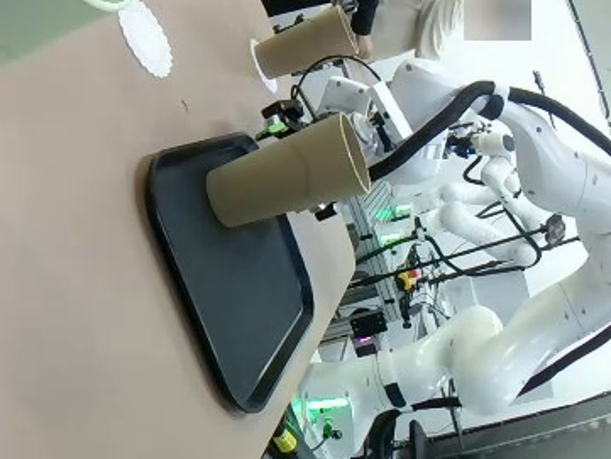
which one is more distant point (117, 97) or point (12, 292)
Point (117, 97).
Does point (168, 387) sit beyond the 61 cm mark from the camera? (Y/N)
N.
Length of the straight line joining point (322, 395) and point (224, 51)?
59.9 cm.
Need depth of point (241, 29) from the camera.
116.4 cm.
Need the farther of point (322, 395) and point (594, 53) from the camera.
Point (594, 53).
